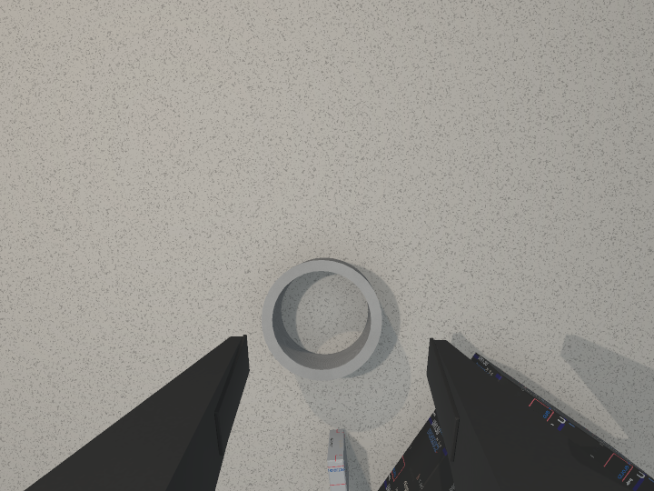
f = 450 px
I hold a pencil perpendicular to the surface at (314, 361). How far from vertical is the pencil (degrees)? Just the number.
90
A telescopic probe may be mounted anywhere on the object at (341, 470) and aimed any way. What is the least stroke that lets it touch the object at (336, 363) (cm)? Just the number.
5.8
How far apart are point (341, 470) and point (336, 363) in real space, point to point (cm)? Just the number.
7.8
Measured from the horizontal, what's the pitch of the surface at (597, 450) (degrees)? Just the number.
0
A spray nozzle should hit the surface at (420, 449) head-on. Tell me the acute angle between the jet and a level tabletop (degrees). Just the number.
0
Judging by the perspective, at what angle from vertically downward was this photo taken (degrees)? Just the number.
3
